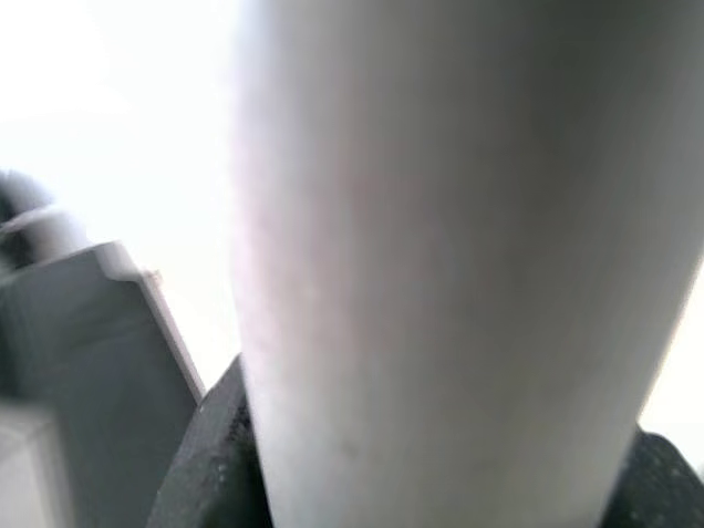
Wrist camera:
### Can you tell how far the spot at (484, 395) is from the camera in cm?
4.8 centimetres.

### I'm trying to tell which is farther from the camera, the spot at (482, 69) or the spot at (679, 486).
The spot at (679, 486).

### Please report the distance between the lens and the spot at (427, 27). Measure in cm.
3.8 centimetres.

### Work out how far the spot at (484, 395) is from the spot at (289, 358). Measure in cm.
2.2 centimetres.

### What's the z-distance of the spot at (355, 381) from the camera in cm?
4.9 centimetres.

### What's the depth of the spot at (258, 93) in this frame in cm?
4.9 centimetres.

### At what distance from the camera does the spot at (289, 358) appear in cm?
5.3 centimetres.

